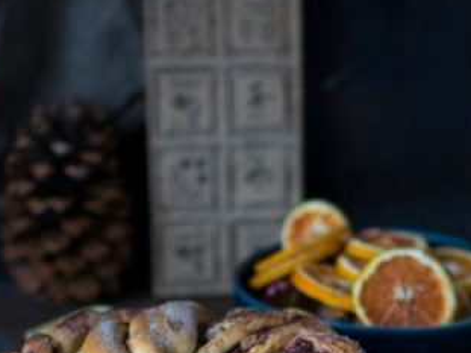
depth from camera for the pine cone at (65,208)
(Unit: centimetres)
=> About 144.8 cm from the camera.
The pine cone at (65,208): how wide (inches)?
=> Maybe 3.7 in.
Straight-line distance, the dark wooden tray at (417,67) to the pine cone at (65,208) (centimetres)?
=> My estimate is 29.2 cm.
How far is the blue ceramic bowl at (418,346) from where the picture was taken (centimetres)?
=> Around 126.7 cm.
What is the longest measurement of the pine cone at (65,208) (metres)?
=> It measures roughly 0.140 m.
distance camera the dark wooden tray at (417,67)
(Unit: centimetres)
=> Roughly 152.1 cm from the viewpoint.
